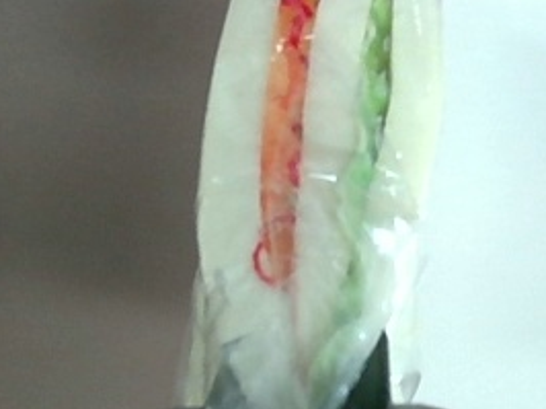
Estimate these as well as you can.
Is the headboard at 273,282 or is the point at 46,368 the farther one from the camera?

I don't see a headboard.

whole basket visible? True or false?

false

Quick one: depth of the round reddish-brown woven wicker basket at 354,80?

I can't spot any round reddish-brown woven wicker basket.

